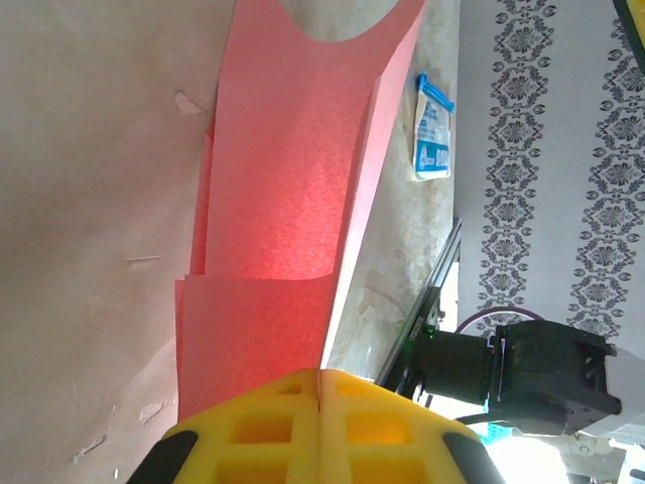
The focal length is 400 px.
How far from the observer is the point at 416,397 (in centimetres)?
35.1

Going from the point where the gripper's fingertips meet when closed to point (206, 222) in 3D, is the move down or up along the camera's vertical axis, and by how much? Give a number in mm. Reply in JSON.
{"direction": "up", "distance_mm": 41}

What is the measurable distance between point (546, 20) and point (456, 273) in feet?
1.205

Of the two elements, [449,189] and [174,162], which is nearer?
[174,162]

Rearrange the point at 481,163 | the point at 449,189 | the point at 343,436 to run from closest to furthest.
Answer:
the point at 343,436, the point at 449,189, the point at 481,163

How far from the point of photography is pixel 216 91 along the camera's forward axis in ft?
0.376

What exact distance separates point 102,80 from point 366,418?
0.285 feet

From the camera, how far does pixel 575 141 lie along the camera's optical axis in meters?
0.535

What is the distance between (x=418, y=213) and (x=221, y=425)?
326 millimetres

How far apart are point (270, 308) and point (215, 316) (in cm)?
1.5

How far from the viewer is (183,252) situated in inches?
4.29

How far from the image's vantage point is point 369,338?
0.868 ft

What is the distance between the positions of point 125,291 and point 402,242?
256mm

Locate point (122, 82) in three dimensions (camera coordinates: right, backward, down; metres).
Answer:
(-0.043, -0.088, -0.036)

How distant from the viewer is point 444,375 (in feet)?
1.150

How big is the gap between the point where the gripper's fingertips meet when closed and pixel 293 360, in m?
0.009

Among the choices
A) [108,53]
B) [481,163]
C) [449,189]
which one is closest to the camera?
[108,53]

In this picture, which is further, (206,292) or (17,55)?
(206,292)

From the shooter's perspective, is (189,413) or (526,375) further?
(526,375)

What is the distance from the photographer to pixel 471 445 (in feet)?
0.198

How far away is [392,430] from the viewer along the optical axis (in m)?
0.072

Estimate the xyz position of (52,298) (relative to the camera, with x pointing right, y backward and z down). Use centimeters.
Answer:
(-5.2, -7.8, 1.1)

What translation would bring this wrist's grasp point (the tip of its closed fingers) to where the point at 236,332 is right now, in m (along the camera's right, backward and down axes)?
(-0.021, -0.005, -0.013)

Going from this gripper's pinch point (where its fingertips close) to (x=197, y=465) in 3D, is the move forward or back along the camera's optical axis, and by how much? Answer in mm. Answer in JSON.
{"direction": "back", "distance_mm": 38}

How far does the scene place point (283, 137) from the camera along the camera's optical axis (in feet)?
0.376

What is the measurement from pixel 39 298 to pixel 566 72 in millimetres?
626

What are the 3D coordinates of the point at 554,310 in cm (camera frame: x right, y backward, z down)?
(38.0, -62.5, 10.3)
